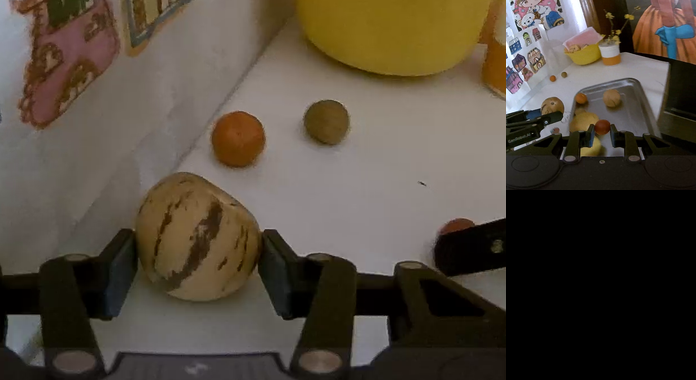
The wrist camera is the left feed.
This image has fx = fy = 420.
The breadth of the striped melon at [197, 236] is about 45 millimetres.
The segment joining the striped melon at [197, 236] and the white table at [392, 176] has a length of 144 millimetres.
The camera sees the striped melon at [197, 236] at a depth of 130 millimetres.
